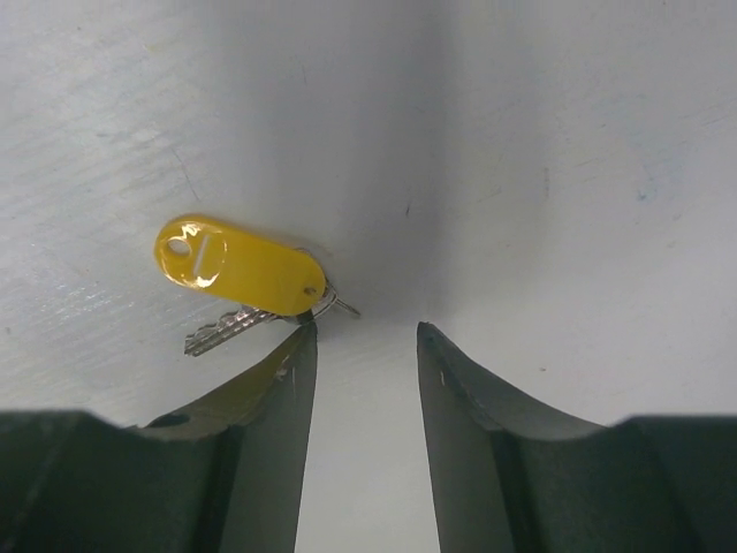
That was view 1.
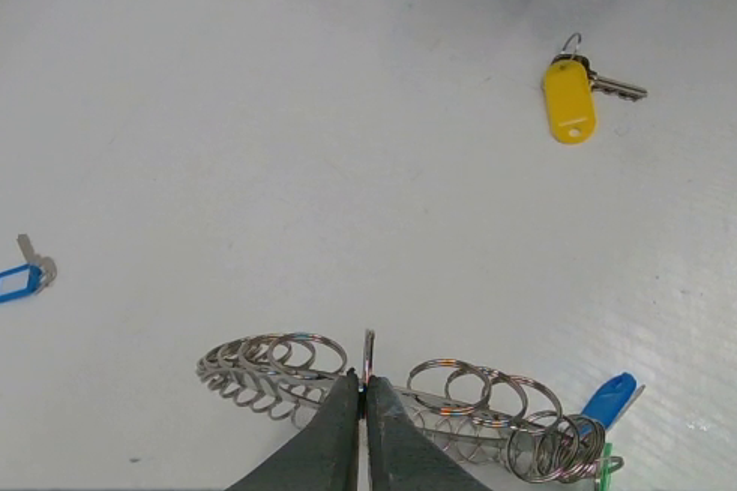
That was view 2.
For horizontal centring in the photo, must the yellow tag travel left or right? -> Left
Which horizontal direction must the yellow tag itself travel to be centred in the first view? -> Right
